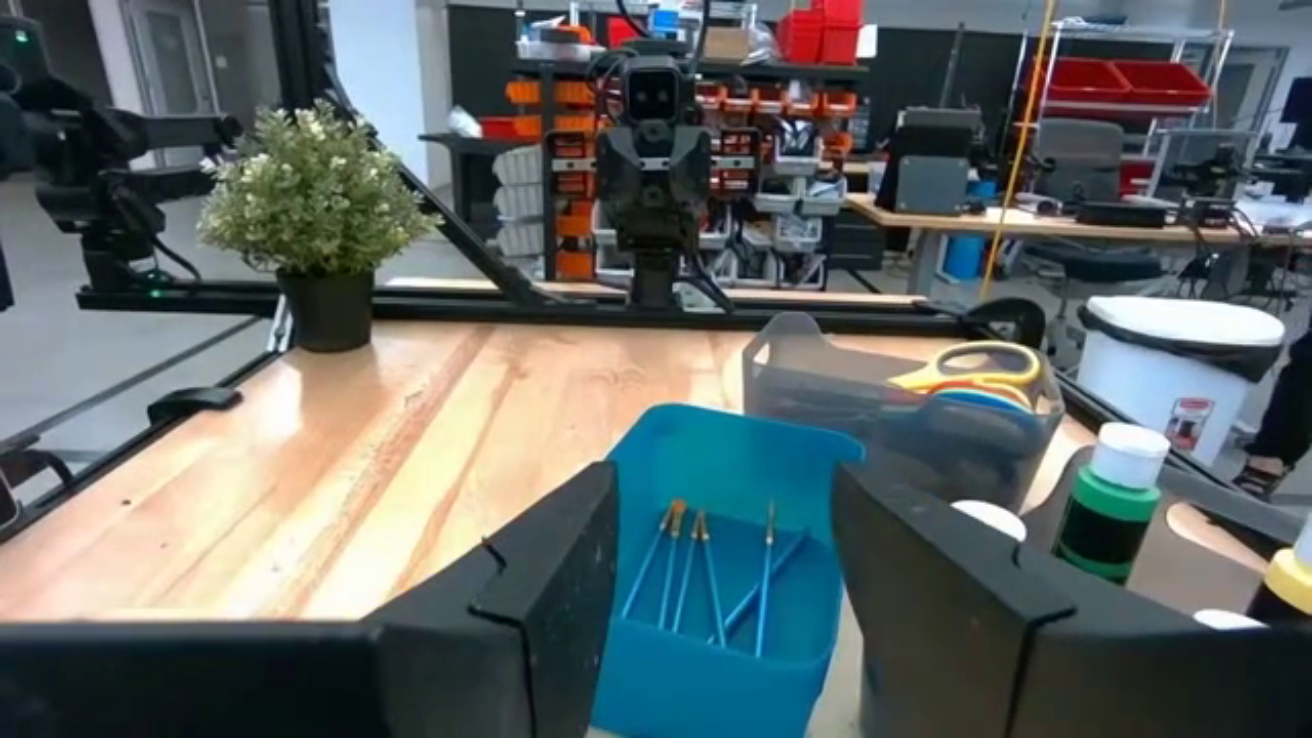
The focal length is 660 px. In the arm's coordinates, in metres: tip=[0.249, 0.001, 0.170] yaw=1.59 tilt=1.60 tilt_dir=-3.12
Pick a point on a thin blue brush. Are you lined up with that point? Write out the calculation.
Thin blue brush: pixel (663, 525)
Where the gripper would land if lowered vertically: below the picture
Offset right in the picture ~ -0.003 m
Offset up in the picture ~ 0.252 m
Picture right, in the arm's axes = (cos(yaw), sin(yaw)) = (cos(1.59), sin(1.59)) = (-0.019, 1.000)
Picture up, in the arm's axes = (-sin(yaw), cos(yaw)) = (-1.000, -0.019)
Move = offset right * picture right + offset up * picture up = -0.003 * (-0.019, 1.000) + 0.252 * (-1.000, -0.019) = (-0.252, -0.008) m
Target = tip + move = (0.249, 0.001) + (-0.252, -0.008) = (-0.003, -0.007) m
Distance to move = sqrt((-0.252)**2 + (-0.008)**2) = 0.252 m
Lined up (within 0.02 m)? 0.252 >= 0.02, so no
